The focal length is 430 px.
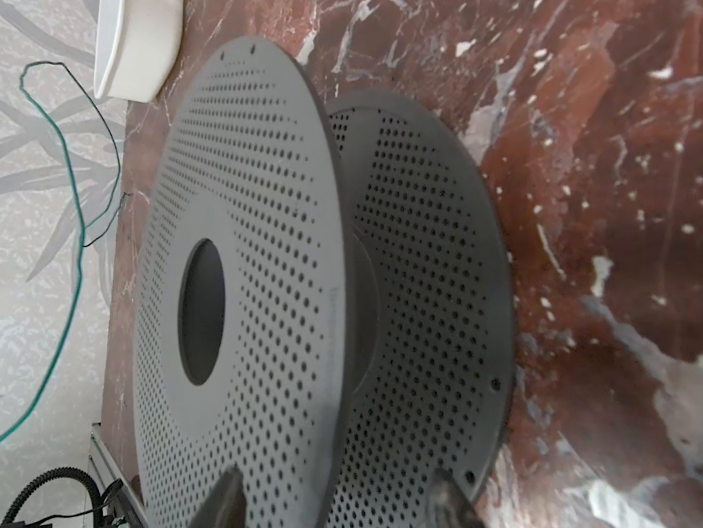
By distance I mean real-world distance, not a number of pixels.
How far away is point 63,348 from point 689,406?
79.0cm

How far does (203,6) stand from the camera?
0.407m

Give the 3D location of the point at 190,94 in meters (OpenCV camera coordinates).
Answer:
(-0.076, -0.075, 0.197)

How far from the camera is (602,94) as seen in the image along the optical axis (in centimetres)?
12.3

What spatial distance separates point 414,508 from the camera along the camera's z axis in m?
0.163

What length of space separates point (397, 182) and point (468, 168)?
35 millimetres

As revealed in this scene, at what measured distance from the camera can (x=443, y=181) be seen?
0.538ft

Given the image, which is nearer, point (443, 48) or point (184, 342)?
point (443, 48)

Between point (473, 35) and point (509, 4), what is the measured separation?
0.048 ft

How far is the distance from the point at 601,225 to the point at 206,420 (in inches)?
5.42

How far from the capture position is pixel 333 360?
0.324 feet

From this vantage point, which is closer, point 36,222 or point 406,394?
point 406,394

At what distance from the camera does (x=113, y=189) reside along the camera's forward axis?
28.57 inches

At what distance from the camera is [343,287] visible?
0.098 meters

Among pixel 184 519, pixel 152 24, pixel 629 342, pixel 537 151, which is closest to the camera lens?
pixel 629 342

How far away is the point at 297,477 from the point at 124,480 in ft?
1.648

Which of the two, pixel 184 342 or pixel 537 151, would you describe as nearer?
pixel 537 151

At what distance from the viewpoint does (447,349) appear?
0.514ft

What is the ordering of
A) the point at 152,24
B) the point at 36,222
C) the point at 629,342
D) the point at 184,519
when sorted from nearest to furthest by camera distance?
the point at 629,342
the point at 184,519
the point at 152,24
the point at 36,222

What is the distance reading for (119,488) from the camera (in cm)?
48.5

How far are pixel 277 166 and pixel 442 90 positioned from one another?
0.079 metres

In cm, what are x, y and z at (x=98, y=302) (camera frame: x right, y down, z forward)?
(-42.3, 5.8, 71.0)

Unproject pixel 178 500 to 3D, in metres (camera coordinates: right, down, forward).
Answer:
(-0.066, 0.084, 0.168)
